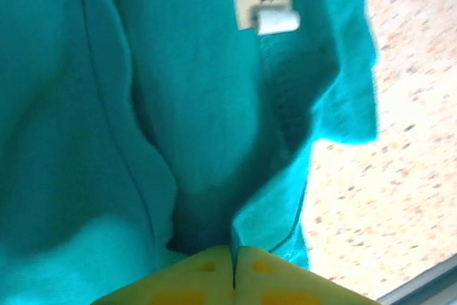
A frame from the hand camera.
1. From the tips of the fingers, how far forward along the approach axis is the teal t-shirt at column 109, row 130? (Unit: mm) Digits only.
31
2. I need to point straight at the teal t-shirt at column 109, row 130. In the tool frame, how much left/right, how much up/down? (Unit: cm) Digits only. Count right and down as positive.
[-3.7, -2.2]
